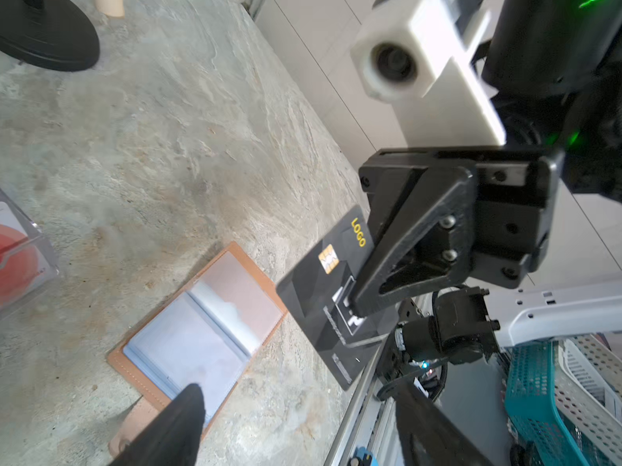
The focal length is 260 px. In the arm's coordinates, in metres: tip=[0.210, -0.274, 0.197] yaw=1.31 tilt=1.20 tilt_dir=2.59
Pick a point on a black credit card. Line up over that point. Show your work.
Black credit card: pixel (327, 287)
Where the gripper would land: (163, 423)
Error right in the picture ≈ 0.012 m
Error up in the picture ≈ 0.040 m
Picture right, in the arm's axes = (cos(yaw), sin(yaw)) = (cos(1.31), sin(1.31)) = (0.258, 0.966)
Picture up, in the arm's axes = (-sin(yaw), cos(yaw)) = (-0.966, 0.258)
Move = error right × picture right + error up × picture up = 0.012 × (0.258, 0.966) + 0.040 × (-0.966, 0.258) = (-0.036, 0.022) m
Target = tip + move = (0.210, -0.274) + (-0.036, 0.022) = (0.174, -0.252) m
Length of the move = √((-0.036)² + 0.022²) = 0.042 m
Lined up before moving (within 0.02 m)? 0.042 ≥ 0.02, so no
